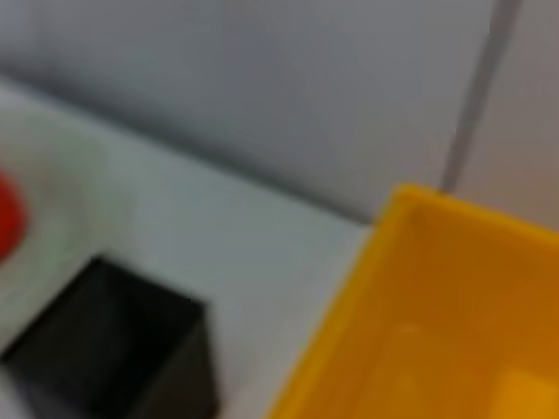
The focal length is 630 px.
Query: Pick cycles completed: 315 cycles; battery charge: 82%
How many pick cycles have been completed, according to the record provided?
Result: A total of 315 cycles have been completed.
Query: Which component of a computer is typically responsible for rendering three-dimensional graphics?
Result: The graphics processing unit (GPU)
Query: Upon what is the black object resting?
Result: The black object is resting on a pale, whitish surface.
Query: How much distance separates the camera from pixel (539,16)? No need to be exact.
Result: 34 centimetres
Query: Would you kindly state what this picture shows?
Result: The blurry picture shows a yellow-orange bin, a black open-topped box and part of a red object on a pale surface before a grey wall.
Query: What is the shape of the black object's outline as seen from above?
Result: Roughly rectangular
